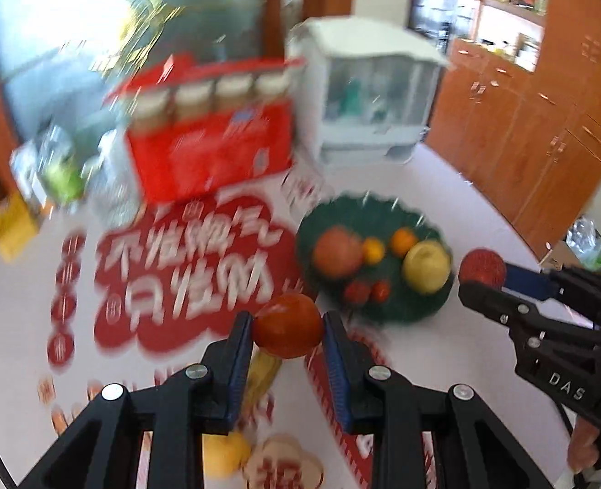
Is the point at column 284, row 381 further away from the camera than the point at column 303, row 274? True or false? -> False.
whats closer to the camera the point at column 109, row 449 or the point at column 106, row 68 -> The point at column 109, row 449.
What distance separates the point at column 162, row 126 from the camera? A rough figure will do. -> About 35cm.
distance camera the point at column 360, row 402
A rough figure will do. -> About 7cm.
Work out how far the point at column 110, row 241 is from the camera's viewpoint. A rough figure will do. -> About 39cm.
